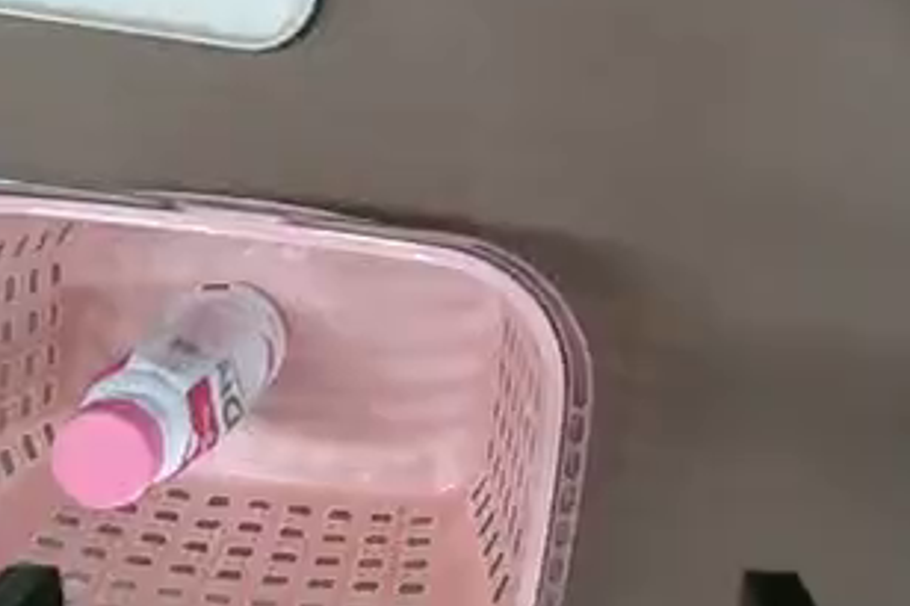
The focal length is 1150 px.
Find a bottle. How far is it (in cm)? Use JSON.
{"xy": [193, 376], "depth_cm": 47.9}
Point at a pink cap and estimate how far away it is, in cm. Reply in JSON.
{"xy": [107, 450], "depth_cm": 42.6}
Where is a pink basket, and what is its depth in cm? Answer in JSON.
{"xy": [370, 545], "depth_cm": 59.2}
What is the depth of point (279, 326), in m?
0.61
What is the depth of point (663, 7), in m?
0.61
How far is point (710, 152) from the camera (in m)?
0.62
